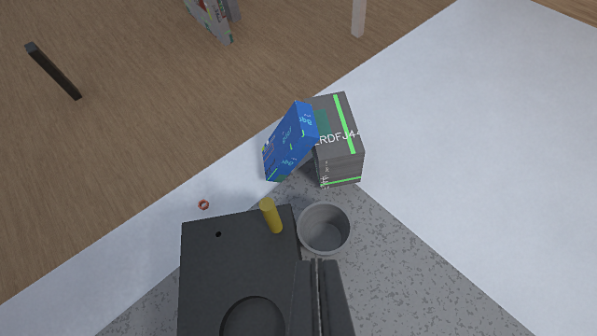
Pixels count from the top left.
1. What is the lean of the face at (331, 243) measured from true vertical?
90 deg
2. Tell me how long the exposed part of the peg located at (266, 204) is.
4 cm
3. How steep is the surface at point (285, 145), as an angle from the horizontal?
56 deg
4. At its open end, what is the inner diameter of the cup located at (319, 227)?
4 cm
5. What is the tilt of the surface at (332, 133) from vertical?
90 deg
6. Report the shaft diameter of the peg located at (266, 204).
1 cm
